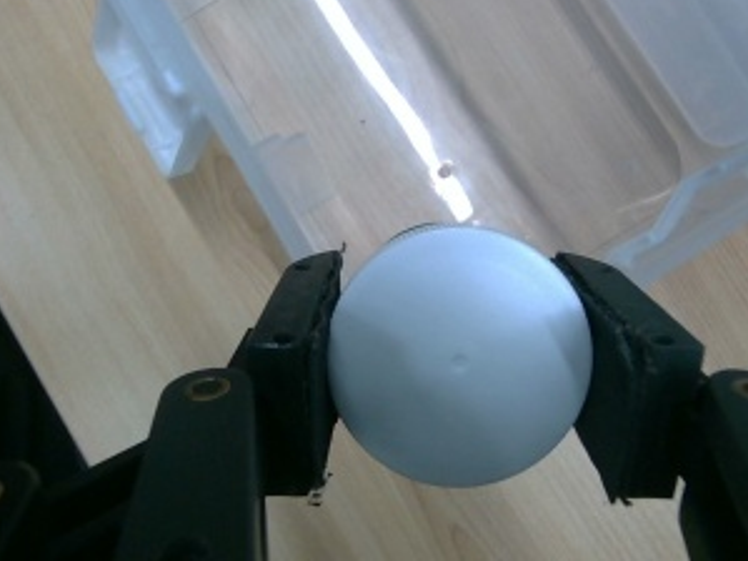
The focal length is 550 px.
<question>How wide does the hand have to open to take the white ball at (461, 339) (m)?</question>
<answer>0.040 m</answer>
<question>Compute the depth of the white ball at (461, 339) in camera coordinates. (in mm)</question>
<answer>80 mm</answer>
